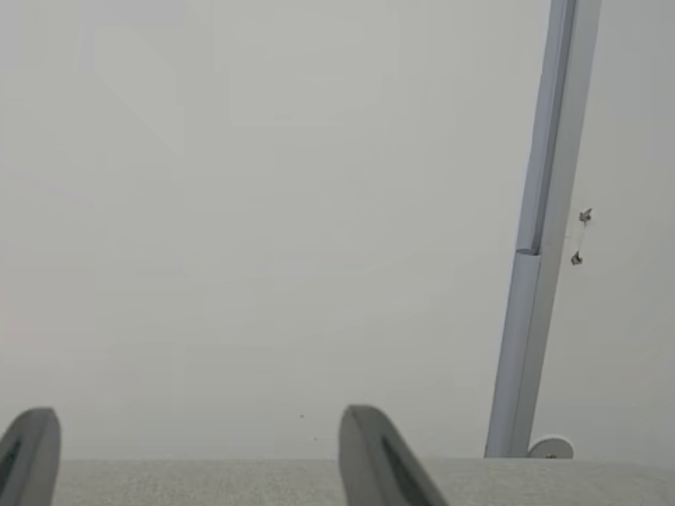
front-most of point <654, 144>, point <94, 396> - Point <94, 396>
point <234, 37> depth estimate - 51.7 cm
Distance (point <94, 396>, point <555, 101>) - 44.3 cm
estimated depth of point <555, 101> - 60.9 cm
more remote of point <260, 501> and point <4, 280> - Point <4, 280>
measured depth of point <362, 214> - 56.8 cm
